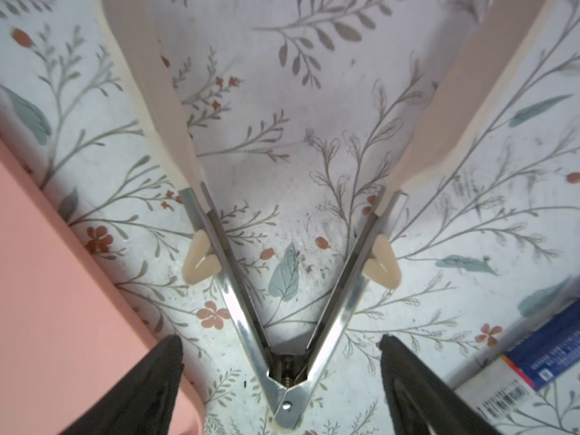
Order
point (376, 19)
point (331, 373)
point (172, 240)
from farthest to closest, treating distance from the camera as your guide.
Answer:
point (331, 373), point (172, 240), point (376, 19)

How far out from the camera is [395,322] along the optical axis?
0.146m

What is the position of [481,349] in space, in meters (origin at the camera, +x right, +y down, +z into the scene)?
(0.114, 0.074, 0.151)

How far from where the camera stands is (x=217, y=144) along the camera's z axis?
0.400 ft

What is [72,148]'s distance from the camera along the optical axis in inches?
4.76

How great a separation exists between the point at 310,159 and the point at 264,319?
0.090m

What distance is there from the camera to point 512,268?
139mm

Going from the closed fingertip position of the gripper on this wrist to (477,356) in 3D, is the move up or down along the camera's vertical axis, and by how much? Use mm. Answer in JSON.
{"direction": "down", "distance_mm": 30}

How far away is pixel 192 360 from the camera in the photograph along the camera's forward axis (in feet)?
0.494

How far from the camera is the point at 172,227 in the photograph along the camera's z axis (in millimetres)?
131

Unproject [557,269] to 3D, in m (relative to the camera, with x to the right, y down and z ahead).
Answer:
(0.147, 0.027, 0.140)

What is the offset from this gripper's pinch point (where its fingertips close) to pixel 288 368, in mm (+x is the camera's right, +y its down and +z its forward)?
(3, 32, 45)

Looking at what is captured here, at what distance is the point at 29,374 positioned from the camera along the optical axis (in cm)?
14.8

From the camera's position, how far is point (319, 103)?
0.389 ft

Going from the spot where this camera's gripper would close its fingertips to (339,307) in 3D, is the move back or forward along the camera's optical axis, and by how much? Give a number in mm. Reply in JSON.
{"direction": "forward", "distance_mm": 30}

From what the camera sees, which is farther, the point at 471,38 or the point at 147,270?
the point at 147,270

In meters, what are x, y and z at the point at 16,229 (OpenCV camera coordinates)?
(-0.148, 0.006, 0.126)

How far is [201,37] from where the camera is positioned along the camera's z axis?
0.364ft

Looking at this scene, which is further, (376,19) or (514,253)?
(514,253)

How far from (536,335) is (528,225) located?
0.059 m

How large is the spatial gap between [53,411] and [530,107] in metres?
0.319

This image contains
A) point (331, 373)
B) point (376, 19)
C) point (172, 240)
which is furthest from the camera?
point (331, 373)

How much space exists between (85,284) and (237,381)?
10.5 centimetres

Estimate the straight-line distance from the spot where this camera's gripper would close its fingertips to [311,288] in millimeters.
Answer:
50

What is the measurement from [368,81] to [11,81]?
6.88 inches

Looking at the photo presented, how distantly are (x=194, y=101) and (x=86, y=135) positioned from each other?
58 mm
